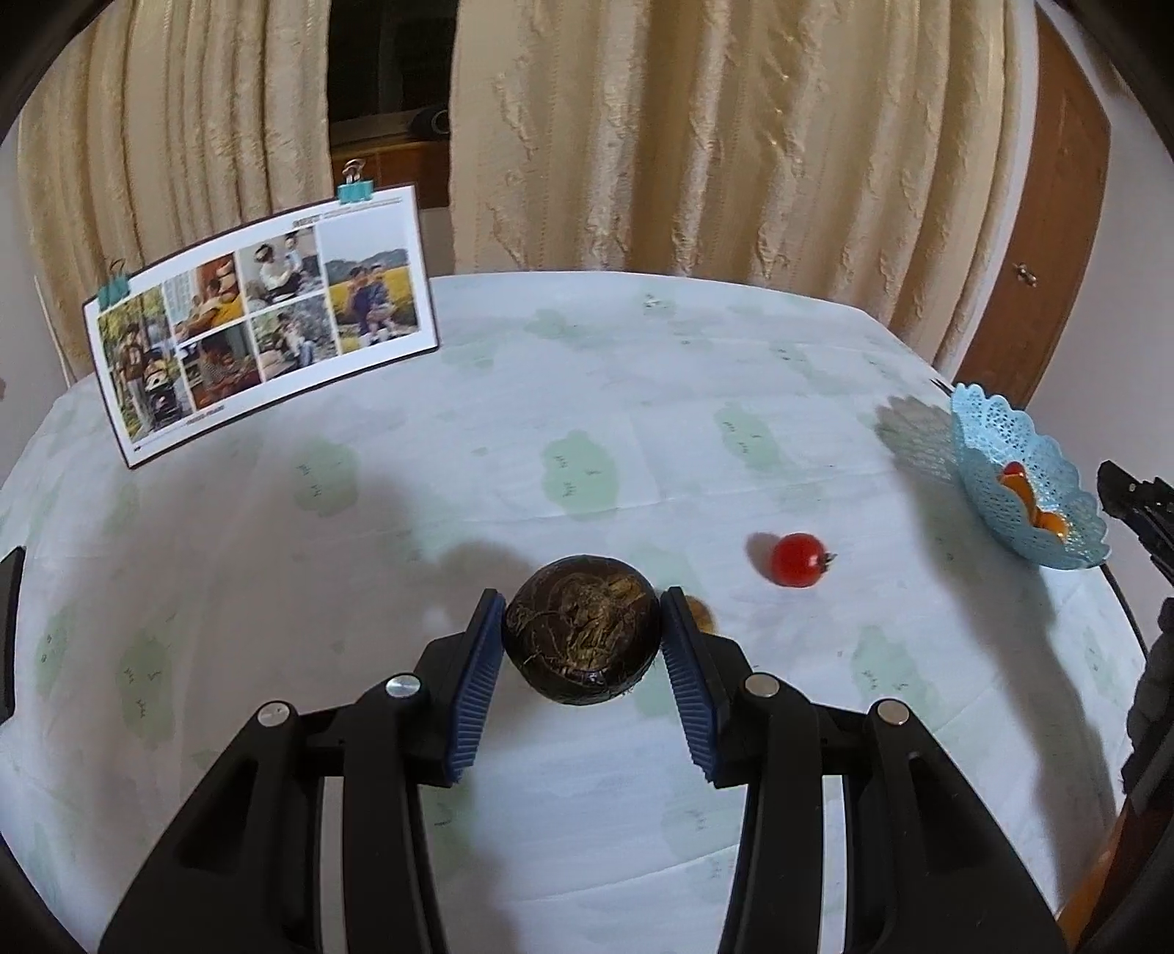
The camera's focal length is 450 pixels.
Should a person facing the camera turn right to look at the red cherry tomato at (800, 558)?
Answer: no
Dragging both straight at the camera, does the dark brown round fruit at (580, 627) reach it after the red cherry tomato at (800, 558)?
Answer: no
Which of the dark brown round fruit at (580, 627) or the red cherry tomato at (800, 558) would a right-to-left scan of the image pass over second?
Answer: the dark brown round fruit
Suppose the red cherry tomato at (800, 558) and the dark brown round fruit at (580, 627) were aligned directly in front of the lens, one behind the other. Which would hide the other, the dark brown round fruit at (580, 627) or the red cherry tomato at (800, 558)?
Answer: the dark brown round fruit
